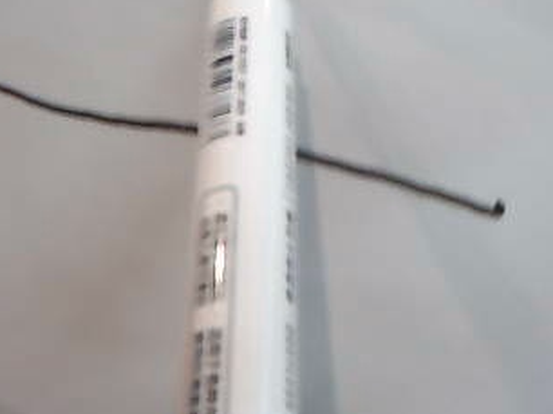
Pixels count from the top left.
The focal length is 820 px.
### Determine whether the spot at pixel column 449, row 187 or the spot at pixel column 96, row 136 is closer to the camera.
spot at pixel column 449, row 187

### Please compute the straight-line distance between the spot at pixel column 127, row 384 and the spot at pixel column 380, row 329. Report lengths in centimeters.
9.3

### The spot at pixel column 380, row 329 or the spot at pixel column 127, row 384, farther from camera?
spot at pixel column 127, row 384

### At what distance from the camera does the spot at pixel column 468, row 411 appear? Report lengths in centimeters.
18.9

